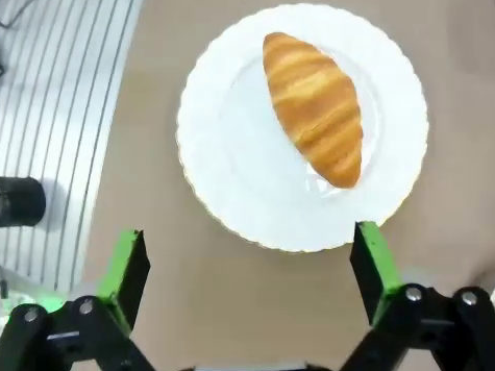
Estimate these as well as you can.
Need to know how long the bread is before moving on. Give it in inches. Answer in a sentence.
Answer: I'd say 5.0 in.
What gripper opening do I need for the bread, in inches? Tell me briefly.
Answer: Around 2.7 in, I'd say.
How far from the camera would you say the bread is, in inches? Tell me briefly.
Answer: Roughly 11.2 in from the viewpoint.
